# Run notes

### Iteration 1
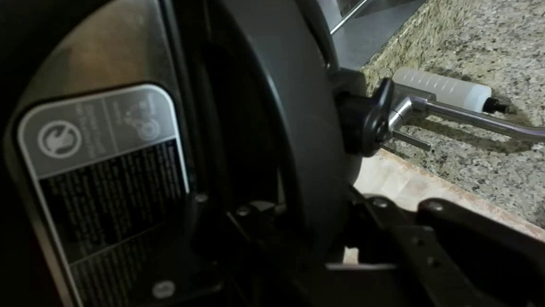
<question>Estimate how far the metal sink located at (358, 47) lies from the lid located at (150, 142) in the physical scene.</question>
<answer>0.674 metres</answer>
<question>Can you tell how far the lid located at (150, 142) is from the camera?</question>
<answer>0.143 metres</answer>
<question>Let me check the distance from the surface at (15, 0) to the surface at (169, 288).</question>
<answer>0.105 metres</answer>

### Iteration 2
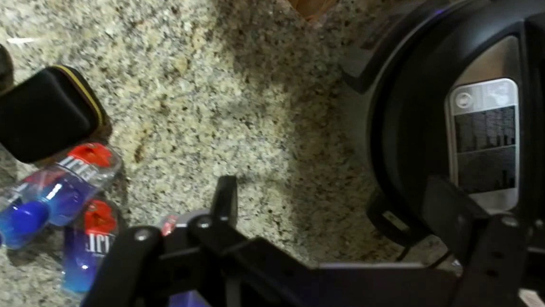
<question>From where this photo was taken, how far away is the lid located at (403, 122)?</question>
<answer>0.279 metres</answer>
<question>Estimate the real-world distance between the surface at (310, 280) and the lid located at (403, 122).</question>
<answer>0.225 metres</answer>
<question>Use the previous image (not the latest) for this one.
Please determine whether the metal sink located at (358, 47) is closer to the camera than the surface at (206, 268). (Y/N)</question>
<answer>N</answer>
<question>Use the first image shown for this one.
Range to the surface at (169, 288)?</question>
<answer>0.086 metres</answer>
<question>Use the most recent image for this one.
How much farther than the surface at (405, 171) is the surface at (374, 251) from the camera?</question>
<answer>0.290 metres</answer>
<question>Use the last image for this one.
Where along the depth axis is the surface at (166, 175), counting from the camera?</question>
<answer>0.534 metres</answer>
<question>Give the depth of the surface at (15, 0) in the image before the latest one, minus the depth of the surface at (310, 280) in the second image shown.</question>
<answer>0.031 metres</answer>
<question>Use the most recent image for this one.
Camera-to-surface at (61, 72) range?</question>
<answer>0.450 metres</answer>
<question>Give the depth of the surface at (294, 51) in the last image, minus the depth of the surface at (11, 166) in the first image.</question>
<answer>0.356 metres</answer>
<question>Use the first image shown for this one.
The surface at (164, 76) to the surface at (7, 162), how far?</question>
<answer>0.063 metres</answer>
